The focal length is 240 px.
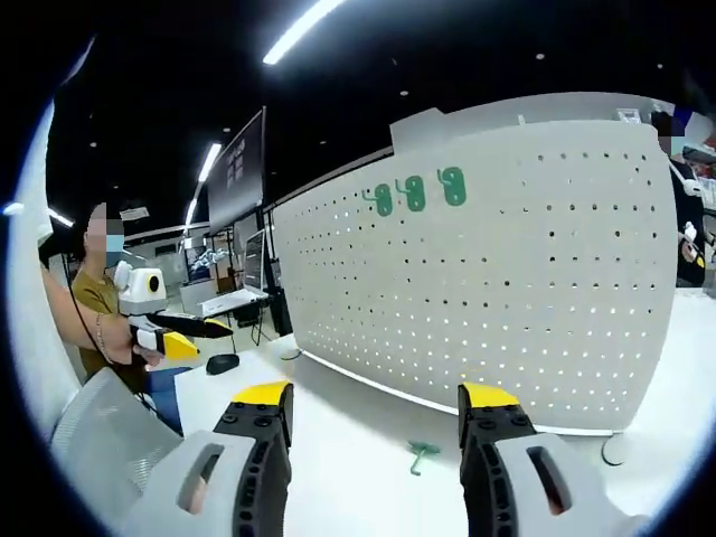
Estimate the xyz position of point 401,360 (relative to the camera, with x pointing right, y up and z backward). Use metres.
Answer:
(0.047, -0.134, -0.351)

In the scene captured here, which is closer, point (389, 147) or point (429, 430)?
point (429, 430)

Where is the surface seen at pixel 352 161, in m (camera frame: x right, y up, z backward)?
(-0.328, 2.050, -3.926)

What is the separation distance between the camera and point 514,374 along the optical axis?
232 millimetres

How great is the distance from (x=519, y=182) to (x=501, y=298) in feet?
0.412

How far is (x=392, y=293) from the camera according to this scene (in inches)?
13.26

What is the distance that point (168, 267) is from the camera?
12.701 feet

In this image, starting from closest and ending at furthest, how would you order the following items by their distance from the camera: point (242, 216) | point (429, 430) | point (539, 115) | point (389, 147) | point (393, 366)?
point (429, 430) < point (393, 366) < point (242, 216) < point (539, 115) < point (389, 147)

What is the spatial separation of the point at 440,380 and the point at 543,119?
9.593ft

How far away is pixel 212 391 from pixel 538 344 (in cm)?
59.4

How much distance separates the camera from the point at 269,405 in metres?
0.075

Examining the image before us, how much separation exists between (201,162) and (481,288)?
3.989 m

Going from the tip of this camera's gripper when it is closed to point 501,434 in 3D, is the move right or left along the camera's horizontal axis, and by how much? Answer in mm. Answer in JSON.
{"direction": "right", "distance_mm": 30}

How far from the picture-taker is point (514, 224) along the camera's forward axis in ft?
0.683

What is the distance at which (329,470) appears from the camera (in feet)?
0.716

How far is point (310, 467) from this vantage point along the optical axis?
223 millimetres

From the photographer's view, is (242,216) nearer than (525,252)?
No

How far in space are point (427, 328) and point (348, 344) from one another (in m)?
0.183

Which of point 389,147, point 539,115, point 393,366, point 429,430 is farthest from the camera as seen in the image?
point 389,147

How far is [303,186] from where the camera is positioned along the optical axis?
15.751ft

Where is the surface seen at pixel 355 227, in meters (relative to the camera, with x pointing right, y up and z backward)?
(-0.024, 0.073, -0.359)

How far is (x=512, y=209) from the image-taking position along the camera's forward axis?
20.5 cm

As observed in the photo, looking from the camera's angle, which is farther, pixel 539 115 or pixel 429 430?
pixel 539 115

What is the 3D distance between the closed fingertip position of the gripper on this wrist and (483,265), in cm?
17.2

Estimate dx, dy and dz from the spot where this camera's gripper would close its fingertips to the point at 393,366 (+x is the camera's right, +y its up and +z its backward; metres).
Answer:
(0.025, -0.093, -0.236)

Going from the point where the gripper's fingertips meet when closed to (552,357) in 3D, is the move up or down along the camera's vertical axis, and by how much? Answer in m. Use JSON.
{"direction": "down", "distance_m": 0.037}

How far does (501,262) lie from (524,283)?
34 millimetres
